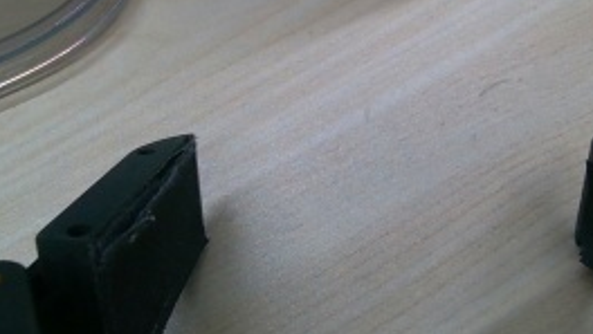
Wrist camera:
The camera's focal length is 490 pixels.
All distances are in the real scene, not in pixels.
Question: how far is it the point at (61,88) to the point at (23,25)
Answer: Approximately 2.5 cm

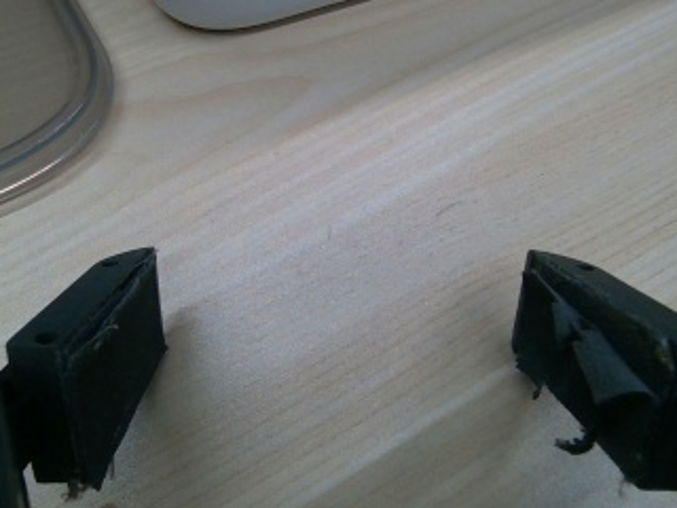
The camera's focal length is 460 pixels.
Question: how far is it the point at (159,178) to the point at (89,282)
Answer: Approximately 5.5 cm

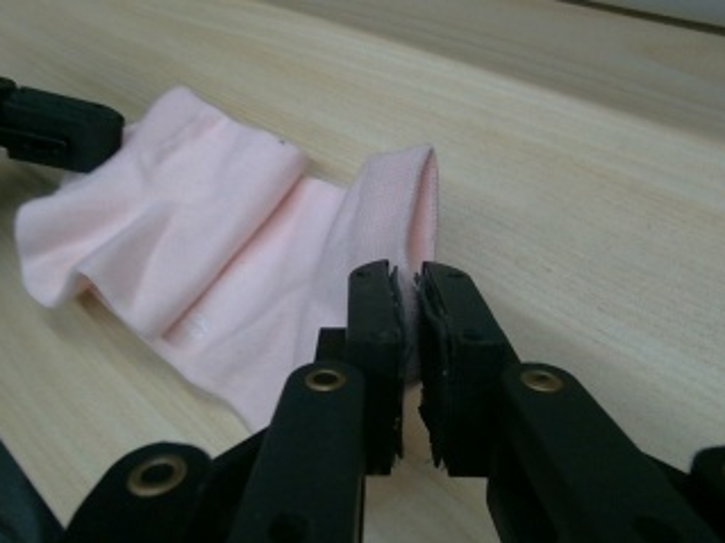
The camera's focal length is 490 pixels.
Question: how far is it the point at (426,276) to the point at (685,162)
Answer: Approximately 11.1 cm

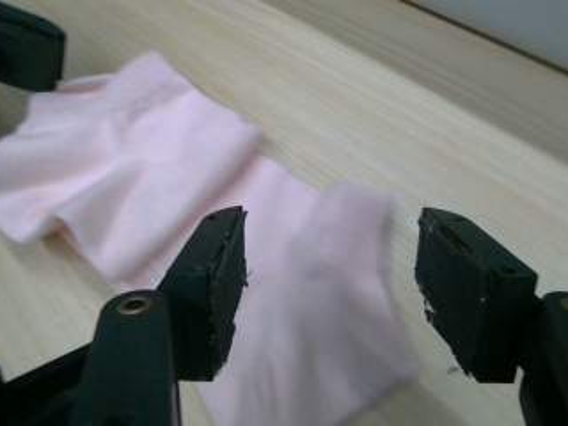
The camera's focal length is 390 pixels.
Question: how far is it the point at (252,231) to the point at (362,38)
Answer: Approximately 11.9 cm

